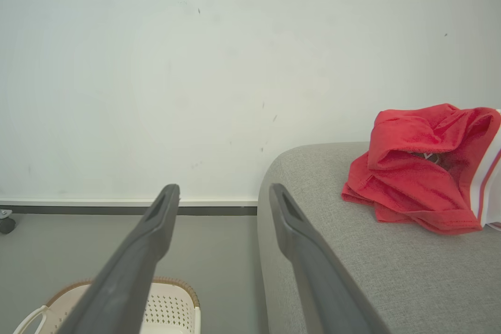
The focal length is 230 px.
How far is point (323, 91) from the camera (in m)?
0.553
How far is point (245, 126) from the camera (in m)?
0.611
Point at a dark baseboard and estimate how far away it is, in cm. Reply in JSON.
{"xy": [36, 210], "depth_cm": 79.8}
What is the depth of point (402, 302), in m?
0.206
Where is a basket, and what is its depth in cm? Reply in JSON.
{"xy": [172, 311], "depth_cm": 47.5}
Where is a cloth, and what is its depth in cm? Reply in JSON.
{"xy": [449, 193], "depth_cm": 23.5}
